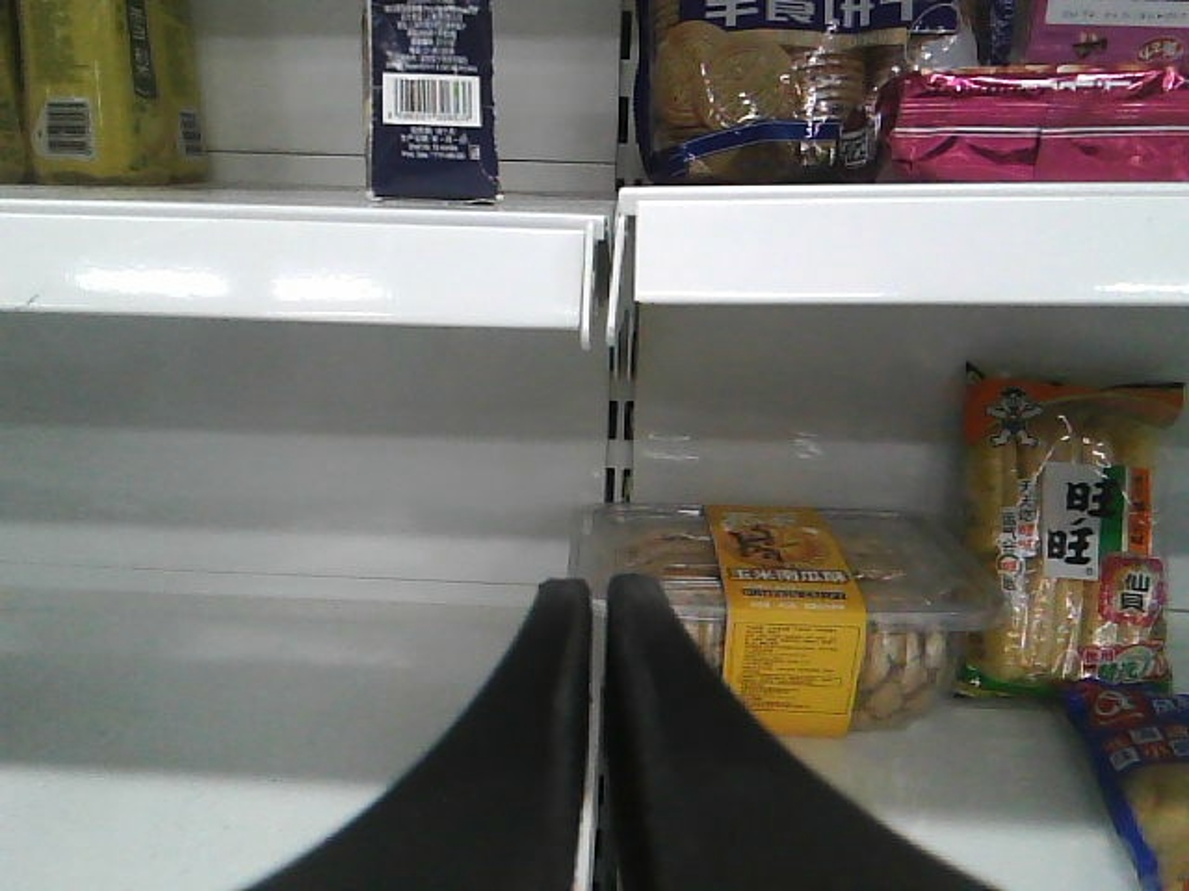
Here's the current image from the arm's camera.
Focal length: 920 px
Width-wise, the yellow label comes in at 7.4 centimetres.
A straight line from the cookies to the snack bag would be 45.7 centimetres long.
The length of the yellow label is about 14.1 centimetres.
